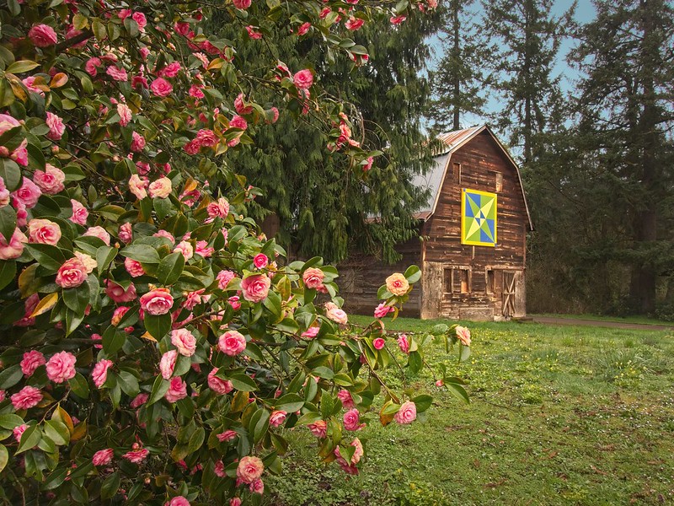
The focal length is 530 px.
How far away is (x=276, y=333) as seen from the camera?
184 centimetres

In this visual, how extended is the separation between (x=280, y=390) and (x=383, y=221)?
402 inches

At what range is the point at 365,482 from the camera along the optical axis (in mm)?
3857

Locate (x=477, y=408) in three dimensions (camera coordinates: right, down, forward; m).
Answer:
(1.61, 1.79, 6.07)

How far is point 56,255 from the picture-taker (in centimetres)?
130

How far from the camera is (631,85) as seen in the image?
950 inches

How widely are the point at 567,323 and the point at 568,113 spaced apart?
11.6m

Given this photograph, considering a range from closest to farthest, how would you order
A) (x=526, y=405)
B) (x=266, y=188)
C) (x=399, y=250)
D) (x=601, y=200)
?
(x=526, y=405) → (x=266, y=188) → (x=399, y=250) → (x=601, y=200)

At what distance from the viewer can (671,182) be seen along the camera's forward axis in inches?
915

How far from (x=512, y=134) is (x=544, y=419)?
1078 inches

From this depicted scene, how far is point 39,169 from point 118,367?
0.61 m

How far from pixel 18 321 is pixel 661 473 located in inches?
183

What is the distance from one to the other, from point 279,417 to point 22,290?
79cm

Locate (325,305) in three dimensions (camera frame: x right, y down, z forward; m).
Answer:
(-0.04, 0.19, 1.93)

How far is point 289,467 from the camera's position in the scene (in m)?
4.11

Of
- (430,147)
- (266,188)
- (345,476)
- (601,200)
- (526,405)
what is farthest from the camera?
(601,200)

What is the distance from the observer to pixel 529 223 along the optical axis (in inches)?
856

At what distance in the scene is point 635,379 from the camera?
7.52 m

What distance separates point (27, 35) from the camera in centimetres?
209

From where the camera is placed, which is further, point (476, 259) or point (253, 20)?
point (476, 259)

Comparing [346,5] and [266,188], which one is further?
[266,188]

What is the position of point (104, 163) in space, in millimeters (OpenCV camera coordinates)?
(-970, -375, 2209)
